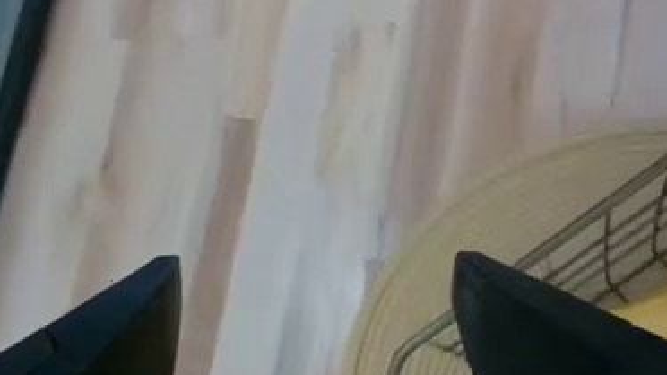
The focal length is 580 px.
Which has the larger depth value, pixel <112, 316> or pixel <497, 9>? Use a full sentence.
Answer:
In terms of distance to the camera, between pixel <112, 316> and pixel <497, 9> the larger belongs to pixel <497, 9>.
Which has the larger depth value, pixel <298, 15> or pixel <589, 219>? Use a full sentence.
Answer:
In terms of distance to the camera, between pixel <298, 15> and pixel <589, 219> the larger belongs to pixel <298, 15>.
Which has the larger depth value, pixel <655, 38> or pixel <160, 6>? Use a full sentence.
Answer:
In terms of distance to the camera, between pixel <655, 38> and pixel <160, 6> the larger belongs to pixel <160, 6>.
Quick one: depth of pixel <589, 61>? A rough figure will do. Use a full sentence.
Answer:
The depth of pixel <589, 61> is 37 cm.
